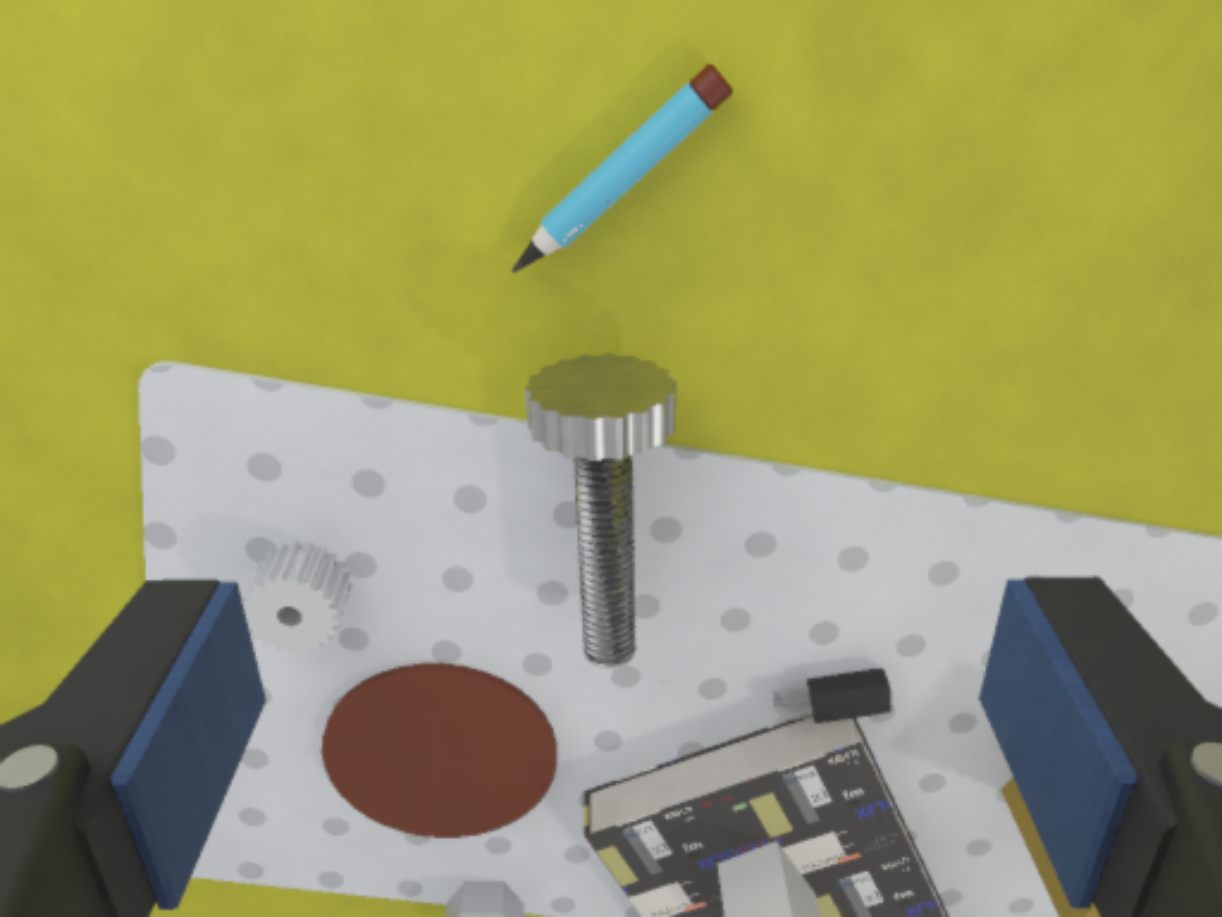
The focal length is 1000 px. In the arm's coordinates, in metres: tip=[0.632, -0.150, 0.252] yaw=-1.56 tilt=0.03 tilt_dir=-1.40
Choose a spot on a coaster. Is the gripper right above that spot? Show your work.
Coaster: at (440, 751)
Going straight down, the gripper lands at: (598, 167)
Error right in the picture ≈ -0.072 m
Error up in the picture ≈ -0.243 m
Picture right, in the arm's axes = (cos(yaw), sin(yaw)) = (cos(-1.56), sin(-1.56)) = (0.011, -1.000)
Picture up, in the arm's axes = (-sin(yaw), cos(yaw)) = (1.000, 0.011)
Move = error right × picture right + error up × picture up = -0.072 × (0.011, -1.000) + (-0.243) × (1.000, 0.011) = (-0.244, 0.069) m
Goal = tip + move = (0.632, -0.150) + (-0.244, 0.069) = (0.388, -0.081) m
Length of the move = √((-0.244)² + 0.069²) = 0.254 m
Lined up (within 0.02 m)? 0.254 ≥ 0.02, so no
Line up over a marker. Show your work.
Marker: at (628, 163)
Going straight down, the gripper lands at: (598, 167)
Error right in the picture ≈ 0.009 m
Error up in the picture ≈ 0.002 m
Picture right, in the arm's axes = (cos(yaw), sin(yaw)) = (cos(-1.56), sin(-1.56)) = (0.011, -1.000)
Picture up, in the arm's axes = (-sin(yaw), cos(yaw)) = (1.000, 0.011)
Move = error right × picture right + error up × picture up = 0.009 × (0.011, -1.000) + 0.002 × (1.000, 0.011) = (0.002, -0.009) m
Goal = tip + move = (0.632, -0.150) + (0.002, -0.009) = (0.634, -0.159) m
Length of the move = √(0.002² + (-0.009)²) = 0.009 m
Already lined up (within 0.02 m)? 0.009 < 0.02, so yes
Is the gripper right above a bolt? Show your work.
Bolt: at (595, 426)
Going straight down, the gripper lands at: (598, 167)
Error right in the picture ≈ -0.003 m
Error up in the picture ≈ -0.066 m
Picture right, in the arm's axes = (cos(yaw), sin(yaw)) = (cos(-1.56), sin(-1.56)) = (0.011, -1.000)
Picture up, in the arm's axes = (-sin(yaw), cos(yaw)) = (1.000, 0.011)
Move = error right × picture right + error up × picture up = -0.003 × (0.011, -1.000) + (-0.066) × (1.000, 0.011) = (-0.066, 0.002) m
Goal = tip + move = (0.632, -0.150) + (-0.066, 0.002) = (0.566, -0.148) m
Length of the move = √((-0.066)² + 0.002²) = 0.066 m
Lined up (within 0.02 m)? 0.066 ≥ 0.02, so no
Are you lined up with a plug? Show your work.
Plug: at (836, 698)
Going straight down, the gripper lands at: (598, 167)
Error right in the picture ≈ 0.092 m
Error up in the picture ≈ -0.211 m
Picture right, in the arm's axes = (cos(yaw), sin(yaw)) = (cos(-1.56), sin(-1.56)) = (0.011, -1.000)
Picture up, in the arm's axes = (-sin(yaw), cos(yaw)) = (1.000, 0.011)
Move = error right × picture right + error up × picture up = 0.092 × (0.011, -1.000) + (-0.211) × (1.000, 0.011) = (-0.210, -0.094) m
Goal = tip + move = (0.632, -0.150) + (-0.210, -0.094) = (0.422, -0.244) m
Length of the move = √((-0.210)² + (-0.094)²) = 0.230 m
Lined up (within 0.02 m)? 0.230 ≥ 0.02, so no
